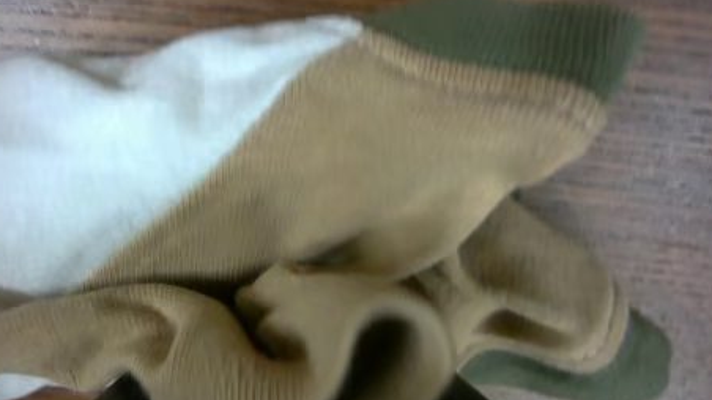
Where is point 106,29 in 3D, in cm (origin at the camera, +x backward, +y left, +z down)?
(-10.1, 5.3, -3.6)

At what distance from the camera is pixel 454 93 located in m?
0.089

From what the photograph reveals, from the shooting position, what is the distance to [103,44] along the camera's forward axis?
10.2 cm

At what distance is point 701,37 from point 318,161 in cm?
8.1

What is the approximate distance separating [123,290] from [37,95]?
0.147 ft

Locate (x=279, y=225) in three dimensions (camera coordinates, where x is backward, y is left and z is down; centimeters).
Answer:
(-9.7, 1.5, 0.5)

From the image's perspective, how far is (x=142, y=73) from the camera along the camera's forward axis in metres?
0.100

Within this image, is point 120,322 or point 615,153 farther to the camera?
point 615,153

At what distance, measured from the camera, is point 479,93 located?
0.288 ft

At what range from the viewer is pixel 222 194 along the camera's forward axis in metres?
0.098

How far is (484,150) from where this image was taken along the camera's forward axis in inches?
3.53

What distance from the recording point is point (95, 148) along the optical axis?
0.100 m

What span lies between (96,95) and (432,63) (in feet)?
0.220

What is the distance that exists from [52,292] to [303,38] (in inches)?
3.03

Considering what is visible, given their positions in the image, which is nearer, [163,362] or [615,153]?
[163,362]

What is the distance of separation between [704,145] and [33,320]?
144 millimetres

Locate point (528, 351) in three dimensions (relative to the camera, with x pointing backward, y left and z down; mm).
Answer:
(-105, -33, 30)

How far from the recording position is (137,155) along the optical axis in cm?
10.1

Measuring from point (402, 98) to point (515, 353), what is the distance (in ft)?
0.189

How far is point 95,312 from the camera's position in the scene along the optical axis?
3.76 inches
